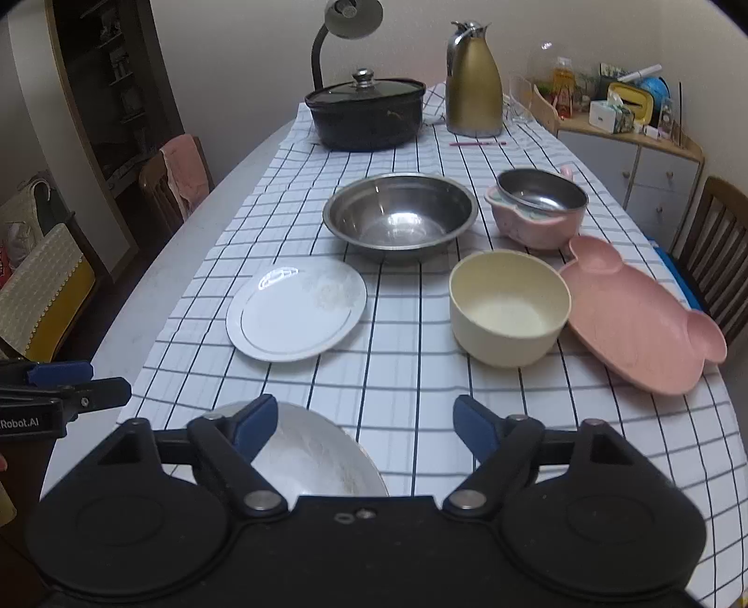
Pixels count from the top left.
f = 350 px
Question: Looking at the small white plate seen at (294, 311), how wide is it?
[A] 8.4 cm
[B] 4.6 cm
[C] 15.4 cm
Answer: [C] 15.4 cm

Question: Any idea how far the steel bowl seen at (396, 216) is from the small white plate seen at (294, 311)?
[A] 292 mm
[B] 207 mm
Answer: [B] 207 mm

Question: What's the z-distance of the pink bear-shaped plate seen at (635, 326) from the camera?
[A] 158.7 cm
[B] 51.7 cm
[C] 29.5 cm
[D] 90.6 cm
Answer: [C] 29.5 cm

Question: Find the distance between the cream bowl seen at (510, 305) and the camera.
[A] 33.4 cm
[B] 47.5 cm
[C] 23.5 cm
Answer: [A] 33.4 cm

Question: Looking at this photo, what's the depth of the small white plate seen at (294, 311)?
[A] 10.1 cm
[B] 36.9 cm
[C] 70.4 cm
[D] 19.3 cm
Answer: [B] 36.9 cm

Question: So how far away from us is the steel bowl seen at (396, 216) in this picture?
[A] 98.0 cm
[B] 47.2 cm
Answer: [B] 47.2 cm

